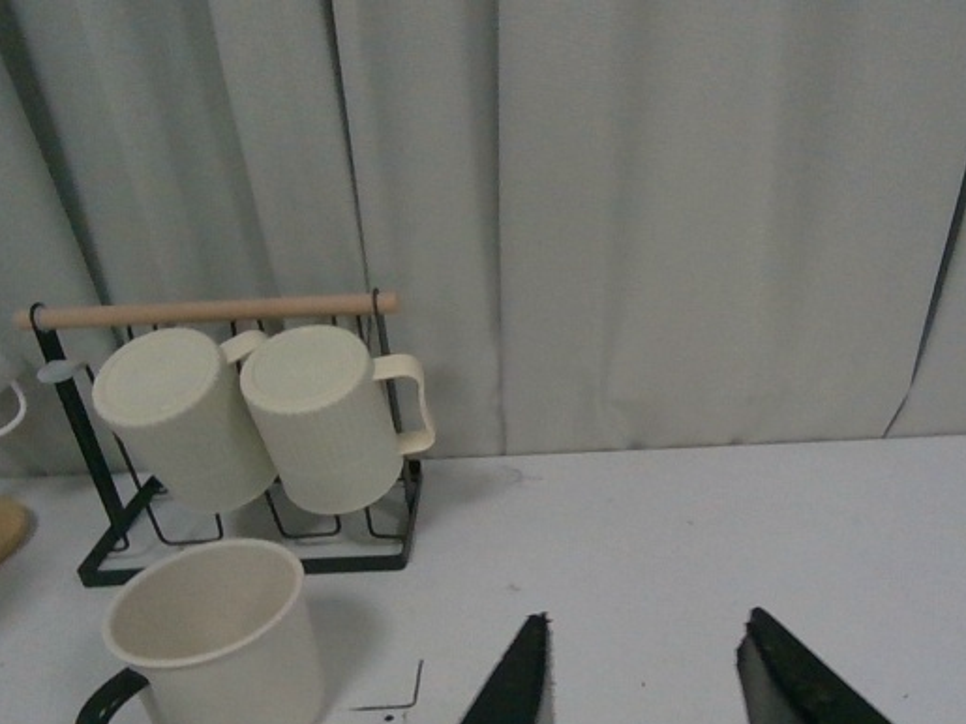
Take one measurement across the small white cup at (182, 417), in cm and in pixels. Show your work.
Real span: about 11.1 cm
Opposite edges: (176, 328), (188, 506)
Span in the image = sqrt((188 - 176)^2 + (506 - 328)^2) = 178 px
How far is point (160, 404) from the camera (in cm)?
41.3
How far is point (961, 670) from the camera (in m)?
0.431
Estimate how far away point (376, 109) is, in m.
0.465
